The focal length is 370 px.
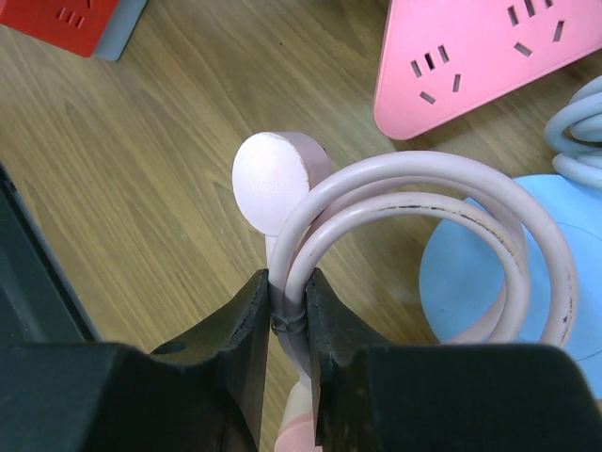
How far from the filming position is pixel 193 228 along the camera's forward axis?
0.275 meters

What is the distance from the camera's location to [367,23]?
213 mm

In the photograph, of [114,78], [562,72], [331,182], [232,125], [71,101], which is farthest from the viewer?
[71,101]

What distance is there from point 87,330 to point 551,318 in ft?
1.175

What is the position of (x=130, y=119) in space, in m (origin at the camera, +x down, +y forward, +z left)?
(-0.087, 0.294, 0.137)

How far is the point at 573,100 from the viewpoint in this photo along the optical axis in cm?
15.5

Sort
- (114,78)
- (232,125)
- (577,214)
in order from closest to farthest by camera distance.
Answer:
(577,214) → (232,125) → (114,78)

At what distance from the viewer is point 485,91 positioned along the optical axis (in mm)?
159

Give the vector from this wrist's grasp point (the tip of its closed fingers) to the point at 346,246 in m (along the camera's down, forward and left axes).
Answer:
(-0.008, 0.079, -0.032)

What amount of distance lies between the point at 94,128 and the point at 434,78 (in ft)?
0.910

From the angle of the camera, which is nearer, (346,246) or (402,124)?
(402,124)

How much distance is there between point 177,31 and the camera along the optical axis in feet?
0.883

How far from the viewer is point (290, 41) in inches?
9.18

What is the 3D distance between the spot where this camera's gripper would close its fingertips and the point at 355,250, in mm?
86

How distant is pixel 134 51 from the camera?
0.942 feet

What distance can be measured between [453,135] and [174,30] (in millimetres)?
211

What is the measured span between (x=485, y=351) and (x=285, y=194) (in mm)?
95

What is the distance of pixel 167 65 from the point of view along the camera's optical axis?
274mm

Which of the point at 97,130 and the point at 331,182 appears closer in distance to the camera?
the point at 331,182

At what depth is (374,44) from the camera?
0.212 meters

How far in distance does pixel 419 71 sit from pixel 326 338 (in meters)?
0.139

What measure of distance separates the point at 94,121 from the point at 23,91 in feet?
0.340

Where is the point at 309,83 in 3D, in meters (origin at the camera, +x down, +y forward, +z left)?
(-0.090, 0.230, -0.004)

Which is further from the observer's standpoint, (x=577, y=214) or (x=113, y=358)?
(x=577, y=214)

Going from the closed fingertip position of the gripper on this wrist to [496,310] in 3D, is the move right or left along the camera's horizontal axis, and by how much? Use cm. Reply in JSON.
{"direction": "right", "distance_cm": 7.9}

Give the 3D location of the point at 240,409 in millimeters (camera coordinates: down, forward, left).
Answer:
(33, 68, 12)

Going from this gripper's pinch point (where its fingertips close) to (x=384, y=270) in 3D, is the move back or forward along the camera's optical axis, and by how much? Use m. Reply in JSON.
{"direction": "forward", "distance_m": 0.071}
